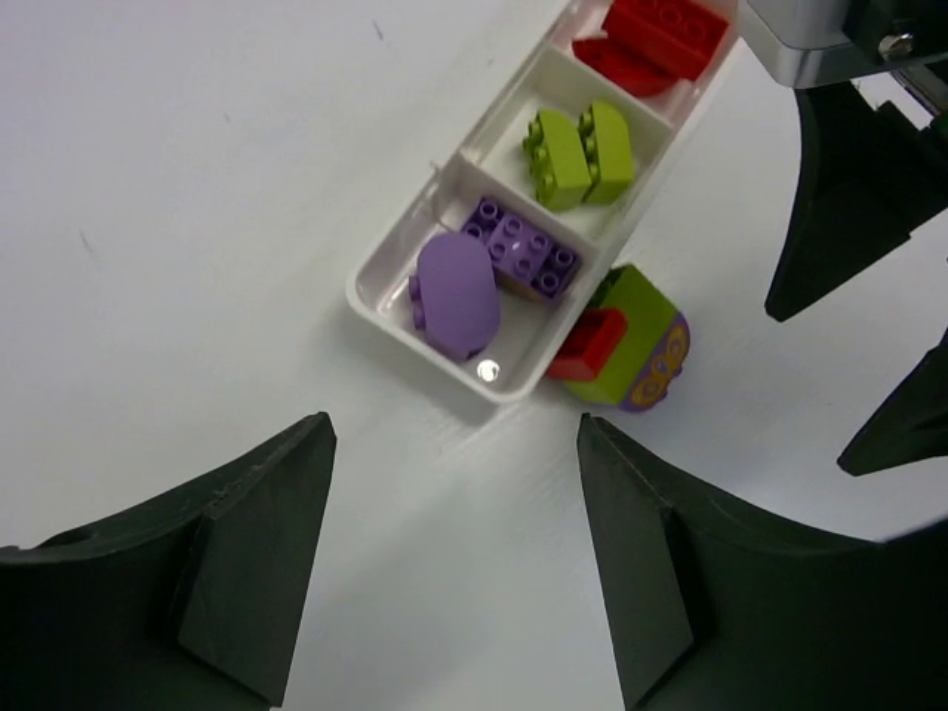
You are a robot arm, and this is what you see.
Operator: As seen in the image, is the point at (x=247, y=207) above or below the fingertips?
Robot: above
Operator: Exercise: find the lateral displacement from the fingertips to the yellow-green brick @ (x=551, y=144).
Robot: 0.047 meters to the right
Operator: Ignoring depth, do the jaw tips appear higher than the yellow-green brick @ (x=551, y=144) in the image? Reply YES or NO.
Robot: NO
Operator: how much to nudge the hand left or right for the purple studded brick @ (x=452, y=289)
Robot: 0.006 meters to the left
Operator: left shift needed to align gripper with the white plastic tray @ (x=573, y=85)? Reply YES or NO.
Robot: NO
